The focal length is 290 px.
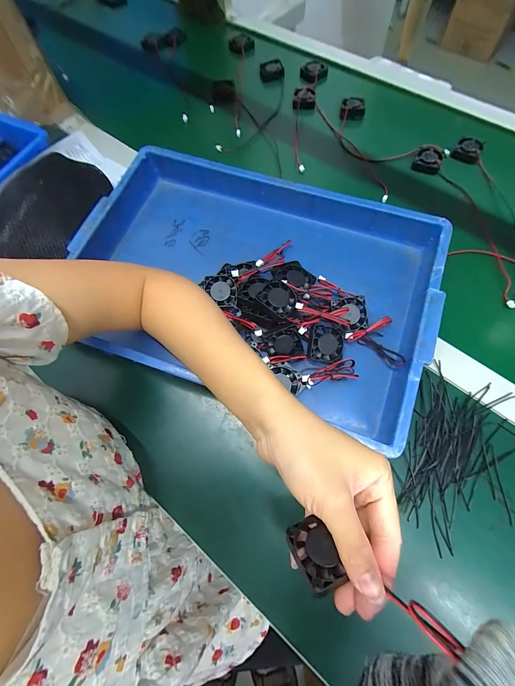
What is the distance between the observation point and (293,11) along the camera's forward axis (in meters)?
0.901

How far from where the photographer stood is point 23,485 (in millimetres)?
172

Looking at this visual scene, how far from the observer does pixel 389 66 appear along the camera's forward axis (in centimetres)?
83.9

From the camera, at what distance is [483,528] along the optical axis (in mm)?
260

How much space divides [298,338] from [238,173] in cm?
24.2

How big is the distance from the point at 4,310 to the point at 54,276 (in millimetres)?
76

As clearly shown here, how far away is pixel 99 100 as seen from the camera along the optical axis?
0.804 m

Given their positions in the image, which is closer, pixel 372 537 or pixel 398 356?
pixel 372 537

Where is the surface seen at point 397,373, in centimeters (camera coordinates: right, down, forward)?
(15.8, 3.5, 31.8)

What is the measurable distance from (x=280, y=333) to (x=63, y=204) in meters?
0.400

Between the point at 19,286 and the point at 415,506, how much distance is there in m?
0.377

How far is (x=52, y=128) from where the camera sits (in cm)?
55.7

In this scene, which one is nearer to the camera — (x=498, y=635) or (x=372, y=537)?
(x=498, y=635)

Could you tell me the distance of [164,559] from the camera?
0.273 metres

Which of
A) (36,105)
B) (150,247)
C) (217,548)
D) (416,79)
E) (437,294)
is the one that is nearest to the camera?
(217,548)

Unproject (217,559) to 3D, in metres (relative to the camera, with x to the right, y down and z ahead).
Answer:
(-0.037, 0.207, 0.270)

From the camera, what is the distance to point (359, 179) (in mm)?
463

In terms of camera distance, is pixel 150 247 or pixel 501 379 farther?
pixel 150 247

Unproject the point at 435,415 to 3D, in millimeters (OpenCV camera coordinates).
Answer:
(192, 79, 301)

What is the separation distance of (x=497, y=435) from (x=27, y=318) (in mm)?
429

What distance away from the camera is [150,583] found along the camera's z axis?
0.786 ft

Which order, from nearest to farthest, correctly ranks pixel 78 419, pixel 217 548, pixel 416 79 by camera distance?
1. pixel 78 419
2. pixel 217 548
3. pixel 416 79
